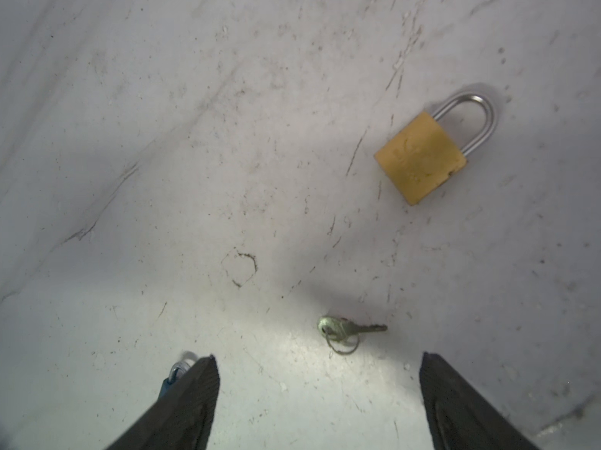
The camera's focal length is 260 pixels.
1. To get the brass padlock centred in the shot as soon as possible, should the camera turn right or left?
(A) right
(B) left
A
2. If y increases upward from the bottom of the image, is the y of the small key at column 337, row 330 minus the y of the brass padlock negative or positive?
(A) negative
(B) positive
A
